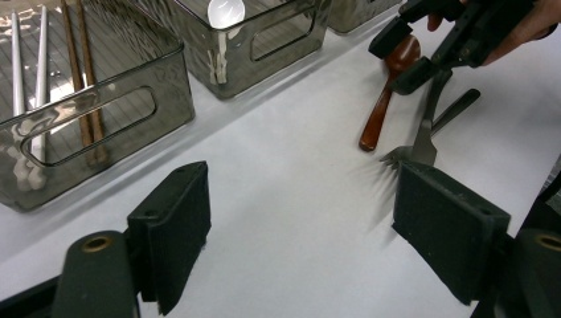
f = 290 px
What distance is there between point column 242, row 145 and point column 294, row 131? (Unit: centimetres) -> Approx. 5.0 cm.
Work out how far point column 32, row 84 is from point column 323, row 221. (Unit: centimetres) -> Approx. 29.6 cm.
Which is more close to camera, point column 323, row 221 or point column 383, row 126? -> Point column 323, row 221.
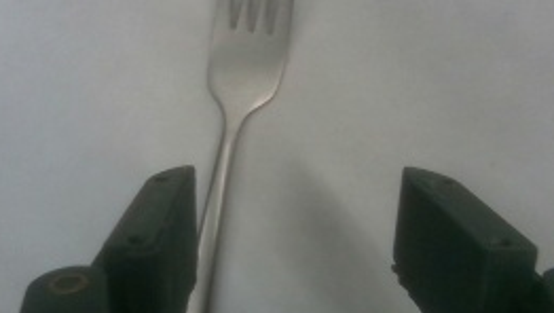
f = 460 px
What distance is there between point column 220, row 153 and point column 413, row 60? (Unit: centimetres) -> Approx. 6.7 cm.
Work out how far point column 229, row 278 is from point column 210, row 163. (Unit: centimetres) -> Approx. 3.5 cm.
